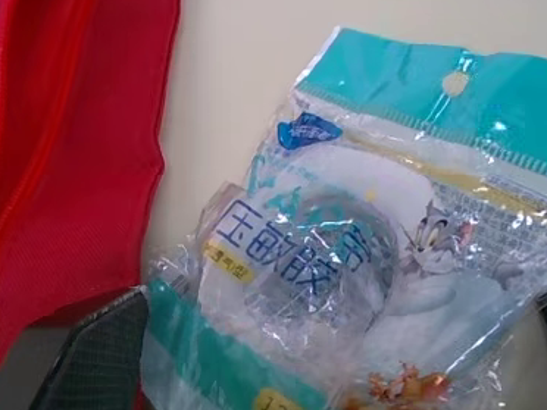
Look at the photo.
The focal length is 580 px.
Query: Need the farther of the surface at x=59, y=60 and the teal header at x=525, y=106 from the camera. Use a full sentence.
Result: Checking the surface at x=59, y=60 against the teal header at x=525, y=106, the farther from the camera turns out to be the surface at x=59, y=60.
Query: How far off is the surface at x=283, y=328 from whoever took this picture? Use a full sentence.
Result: Measured from the camera, the surface at x=283, y=328 is 9.6 centimetres away.
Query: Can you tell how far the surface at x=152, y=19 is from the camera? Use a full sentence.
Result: The camera sees the surface at x=152, y=19 at a depth of 15.4 centimetres.
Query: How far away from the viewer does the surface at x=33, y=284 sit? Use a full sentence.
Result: In camera coordinates, the surface at x=33, y=284 has a depth of 10.8 centimetres.
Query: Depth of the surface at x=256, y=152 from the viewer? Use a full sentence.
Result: In camera coordinates, the surface at x=256, y=152 has a depth of 12.3 centimetres.
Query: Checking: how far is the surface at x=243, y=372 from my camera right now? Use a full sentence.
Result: Relative to the camera, the surface at x=243, y=372 sits at a depth of 9.5 centimetres.
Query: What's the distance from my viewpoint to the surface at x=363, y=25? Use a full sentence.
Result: Looking through the camera, the surface at x=363, y=25 is about 14.1 centimetres away.
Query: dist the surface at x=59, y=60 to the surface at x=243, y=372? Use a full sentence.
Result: The distance separating the surface at x=59, y=60 and the surface at x=243, y=372 is roughly 8.1 centimetres.
